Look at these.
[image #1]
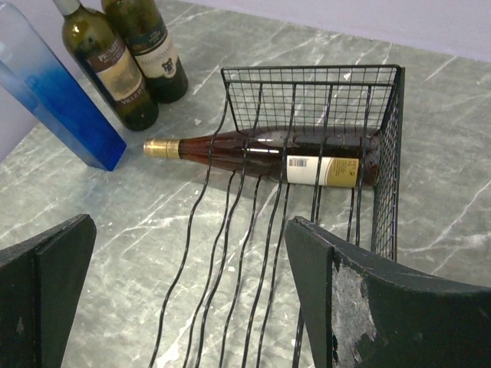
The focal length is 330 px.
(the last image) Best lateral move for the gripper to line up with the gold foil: left.
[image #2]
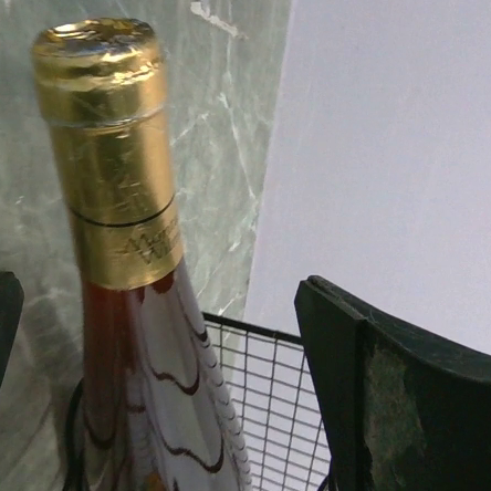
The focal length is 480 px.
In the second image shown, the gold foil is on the left.
